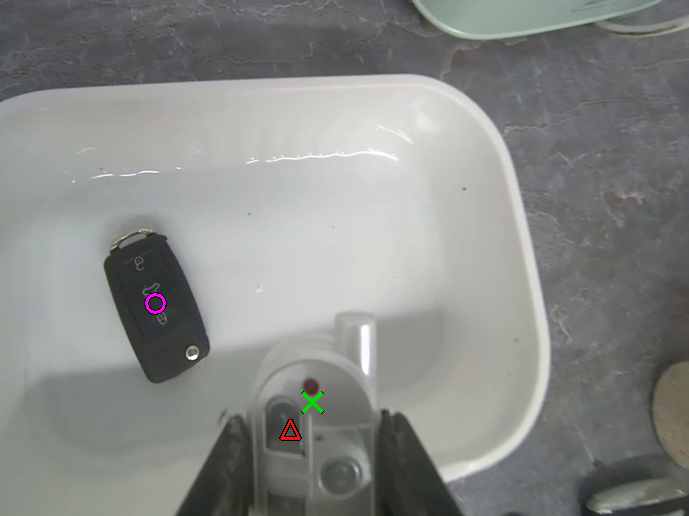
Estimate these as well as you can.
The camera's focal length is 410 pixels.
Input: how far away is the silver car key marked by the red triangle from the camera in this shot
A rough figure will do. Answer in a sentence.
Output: The depth is 86 millimetres.
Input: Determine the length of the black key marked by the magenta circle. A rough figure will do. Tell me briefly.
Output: About 68 millimetres, I think.
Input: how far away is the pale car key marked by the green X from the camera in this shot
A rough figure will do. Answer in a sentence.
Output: I'd say 85 millimetres.
